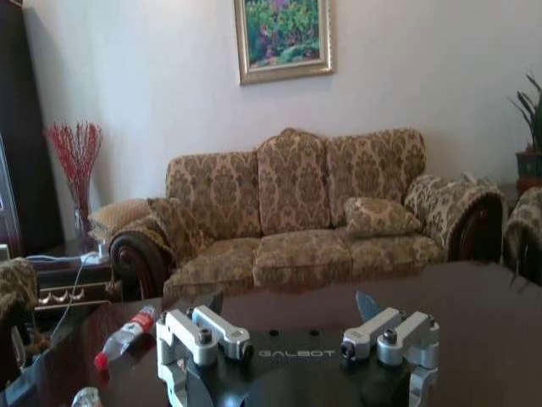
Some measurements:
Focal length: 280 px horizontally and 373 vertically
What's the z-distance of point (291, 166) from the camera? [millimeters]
2116 millimeters or so.
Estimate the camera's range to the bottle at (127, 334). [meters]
Roughly 0.849 meters.
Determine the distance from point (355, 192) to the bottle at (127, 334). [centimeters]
Somewhere around 165.7 centimeters.
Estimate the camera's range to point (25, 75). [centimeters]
Looks like 227.4 centimeters.
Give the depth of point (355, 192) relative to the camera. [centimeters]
About 205.8 centimeters from the camera.
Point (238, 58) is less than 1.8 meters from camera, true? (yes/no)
No
